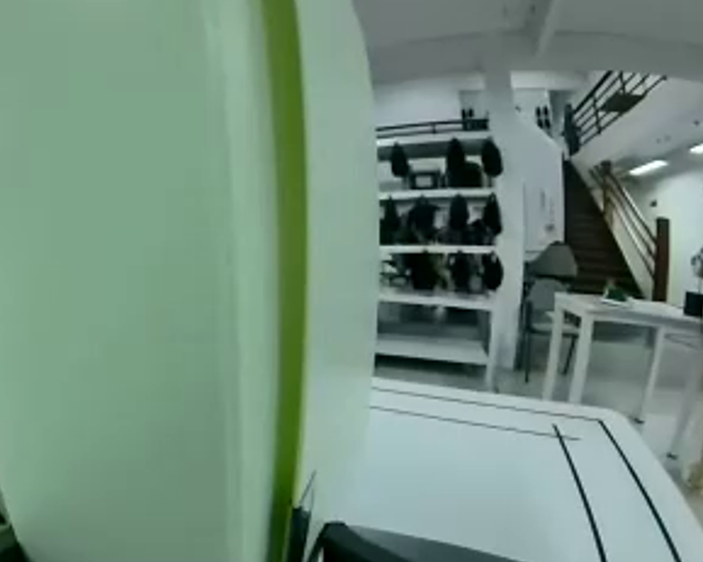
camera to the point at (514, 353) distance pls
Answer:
3.47 metres
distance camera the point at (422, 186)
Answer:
3.24 metres
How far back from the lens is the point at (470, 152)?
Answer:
3.08 metres
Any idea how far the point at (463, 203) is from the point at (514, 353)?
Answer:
1.40 metres
